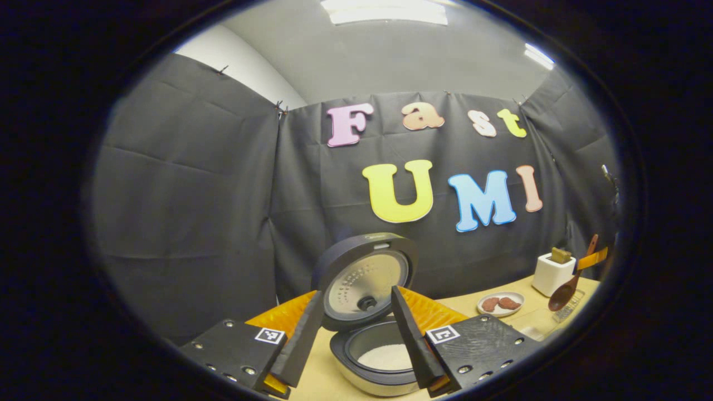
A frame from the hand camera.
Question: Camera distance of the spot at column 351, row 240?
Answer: 11.8 in.

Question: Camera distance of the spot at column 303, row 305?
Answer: 4.8 in.

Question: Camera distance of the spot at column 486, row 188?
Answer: 29.7 in.

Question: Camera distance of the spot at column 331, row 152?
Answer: 38.7 in.

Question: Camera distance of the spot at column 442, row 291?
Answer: 27.2 in.

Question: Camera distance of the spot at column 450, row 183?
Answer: 31.7 in.

